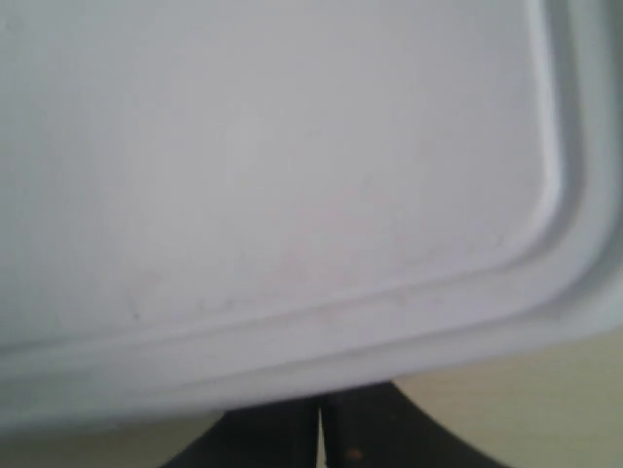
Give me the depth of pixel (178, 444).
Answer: The camera sees pixel (178, 444) at a depth of 15 cm.
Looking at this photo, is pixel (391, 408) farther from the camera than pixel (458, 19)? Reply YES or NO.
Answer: NO
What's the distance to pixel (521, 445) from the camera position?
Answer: Pixel (521, 445) sits 13 cm from the camera.
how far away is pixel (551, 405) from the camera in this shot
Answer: Along the camera's viewing axis, pixel (551, 405) is 13 cm out.
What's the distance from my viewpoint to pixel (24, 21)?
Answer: Pixel (24, 21) lies at roughly 15 cm from the camera.
